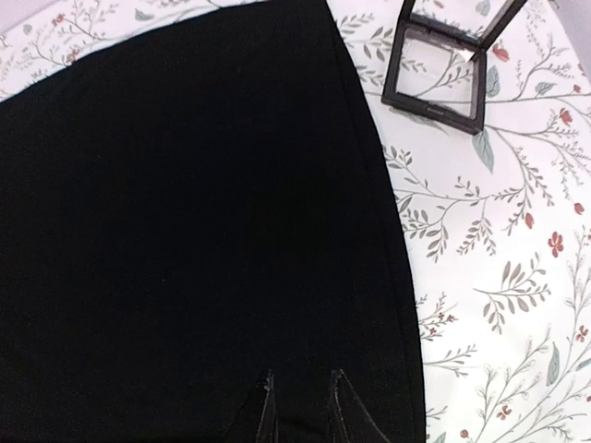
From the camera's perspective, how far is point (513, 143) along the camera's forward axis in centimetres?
17.8

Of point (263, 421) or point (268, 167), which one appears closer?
point (263, 421)

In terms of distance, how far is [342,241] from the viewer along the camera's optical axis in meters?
0.17

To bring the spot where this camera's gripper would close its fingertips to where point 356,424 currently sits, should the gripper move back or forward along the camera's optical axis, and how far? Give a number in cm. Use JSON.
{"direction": "back", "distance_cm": 3.2}

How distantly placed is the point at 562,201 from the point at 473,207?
0.274 ft

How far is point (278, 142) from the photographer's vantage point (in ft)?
0.59

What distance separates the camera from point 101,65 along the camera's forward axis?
0.20 metres

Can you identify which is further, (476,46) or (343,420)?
(476,46)

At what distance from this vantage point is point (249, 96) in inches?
7.31

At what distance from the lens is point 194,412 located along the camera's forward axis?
0.17 meters

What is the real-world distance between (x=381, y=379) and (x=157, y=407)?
143 millimetres

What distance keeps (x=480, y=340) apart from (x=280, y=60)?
0.22 m

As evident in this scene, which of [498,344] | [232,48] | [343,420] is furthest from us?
[232,48]

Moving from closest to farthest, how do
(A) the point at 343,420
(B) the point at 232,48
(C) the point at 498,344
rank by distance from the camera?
1. (A) the point at 343,420
2. (C) the point at 498,344
3. (B) the point at 232,48

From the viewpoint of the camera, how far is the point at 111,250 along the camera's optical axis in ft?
0.58

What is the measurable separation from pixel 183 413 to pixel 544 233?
268 millimetres

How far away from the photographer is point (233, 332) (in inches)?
6.71

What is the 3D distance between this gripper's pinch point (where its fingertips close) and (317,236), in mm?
93

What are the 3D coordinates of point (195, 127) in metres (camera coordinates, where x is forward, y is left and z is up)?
(0.185, 0.064, 0.058)

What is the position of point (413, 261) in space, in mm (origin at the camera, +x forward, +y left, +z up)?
(173, -67, -24)

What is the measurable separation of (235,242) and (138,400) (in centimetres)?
12.7

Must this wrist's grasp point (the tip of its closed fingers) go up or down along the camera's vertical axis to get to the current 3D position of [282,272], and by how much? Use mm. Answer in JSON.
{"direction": "up", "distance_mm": 24}

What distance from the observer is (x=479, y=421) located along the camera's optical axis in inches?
6.26

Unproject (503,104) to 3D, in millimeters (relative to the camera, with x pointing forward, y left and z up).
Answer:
(181, -147, 83)

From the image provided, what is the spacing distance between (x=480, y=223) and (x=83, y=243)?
25.9 cm

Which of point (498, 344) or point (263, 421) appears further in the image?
point (498, 344)

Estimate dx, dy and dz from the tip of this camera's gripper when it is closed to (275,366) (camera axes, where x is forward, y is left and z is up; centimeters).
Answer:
(7.4, 1.3, -3.1)
